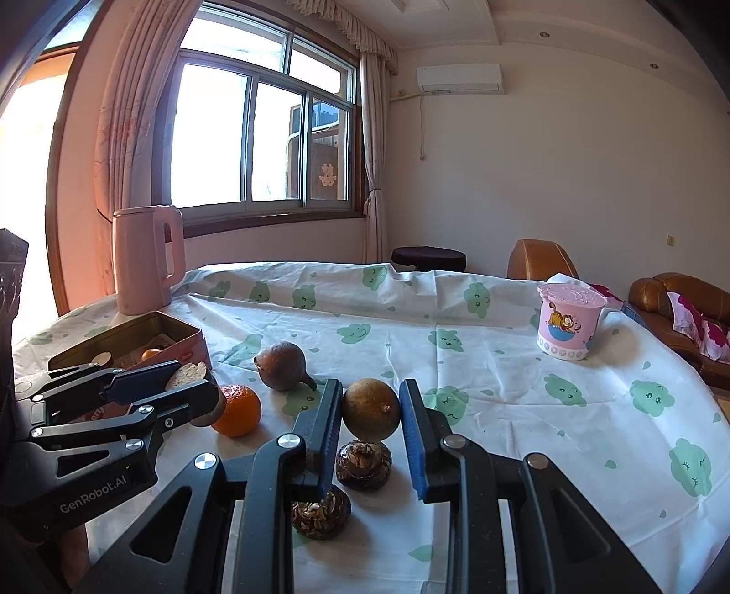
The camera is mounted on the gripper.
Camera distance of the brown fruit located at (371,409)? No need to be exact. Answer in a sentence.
The distance from the camera to the brown fruit located at (371,409) is 11 cm.
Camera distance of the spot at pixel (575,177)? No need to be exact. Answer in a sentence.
The distance from the camera to the spot at pixel (575,177) is 165 cm.
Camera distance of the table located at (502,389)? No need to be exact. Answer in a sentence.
The distance from the camera to the table located at (502,389) is 26 cm.
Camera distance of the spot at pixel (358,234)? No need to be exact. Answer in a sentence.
The distance from the camera to the spot at pixel (358,234) is 239 cm.
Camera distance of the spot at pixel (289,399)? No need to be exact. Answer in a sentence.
The distance from the camera to the spot at pixel (289,399) is 25 cm.
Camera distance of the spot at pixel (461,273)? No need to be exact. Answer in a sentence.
The distance from the camera to the spot at pixel (461,273) is 47 cm.
